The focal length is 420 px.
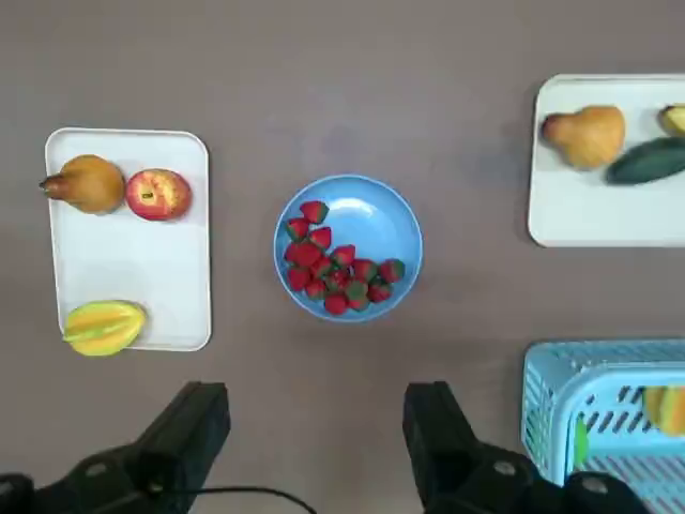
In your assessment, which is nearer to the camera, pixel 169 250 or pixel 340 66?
pixel 340 66

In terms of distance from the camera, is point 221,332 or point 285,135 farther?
point 221,332

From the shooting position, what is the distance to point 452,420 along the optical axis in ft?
0.364

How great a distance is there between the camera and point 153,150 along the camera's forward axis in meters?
0.557

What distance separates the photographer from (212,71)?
0.539 m

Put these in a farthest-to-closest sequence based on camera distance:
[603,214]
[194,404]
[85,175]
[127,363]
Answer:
[127,363] → [603,214] → [85,175] → [194,404]

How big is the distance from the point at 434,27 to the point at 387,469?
0.630m

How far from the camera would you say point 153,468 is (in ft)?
0.313

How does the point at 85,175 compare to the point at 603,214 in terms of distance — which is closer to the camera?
the point at 85,175

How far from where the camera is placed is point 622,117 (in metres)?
0.483

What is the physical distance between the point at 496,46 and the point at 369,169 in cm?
22.3

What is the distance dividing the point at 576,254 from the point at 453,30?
1.122 ft

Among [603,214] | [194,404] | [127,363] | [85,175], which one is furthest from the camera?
[127,363]

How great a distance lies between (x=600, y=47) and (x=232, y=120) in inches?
19.11

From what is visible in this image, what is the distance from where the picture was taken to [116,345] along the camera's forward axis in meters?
0.548

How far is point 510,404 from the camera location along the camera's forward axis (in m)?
0.611

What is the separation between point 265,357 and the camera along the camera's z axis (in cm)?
60.6

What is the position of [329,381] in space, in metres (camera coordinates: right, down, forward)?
(-0.025, 0.177, 0.611)

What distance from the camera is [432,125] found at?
54.6 centimetres

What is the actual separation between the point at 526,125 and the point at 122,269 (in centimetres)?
59.0

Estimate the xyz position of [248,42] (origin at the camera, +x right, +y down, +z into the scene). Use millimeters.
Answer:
(-125, -284, 532)

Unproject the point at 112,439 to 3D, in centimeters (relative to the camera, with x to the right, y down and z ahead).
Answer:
(-36.0, 27.5, 63.4)

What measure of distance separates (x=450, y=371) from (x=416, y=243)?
0.200 meters
